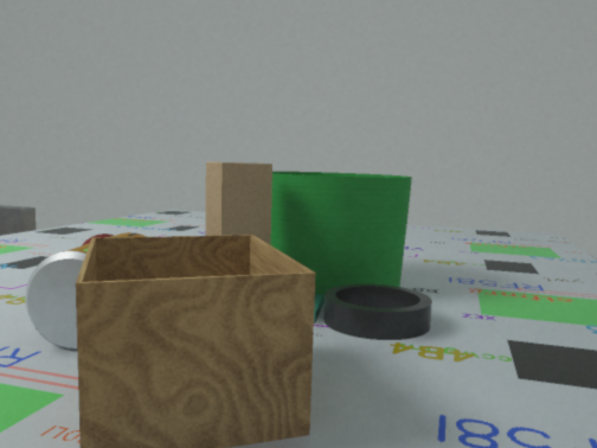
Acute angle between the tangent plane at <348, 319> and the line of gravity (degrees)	0
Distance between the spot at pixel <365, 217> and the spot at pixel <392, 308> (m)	0.123
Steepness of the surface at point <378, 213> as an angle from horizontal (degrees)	87
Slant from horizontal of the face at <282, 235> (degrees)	87
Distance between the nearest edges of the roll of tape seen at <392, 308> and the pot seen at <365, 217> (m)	0.021
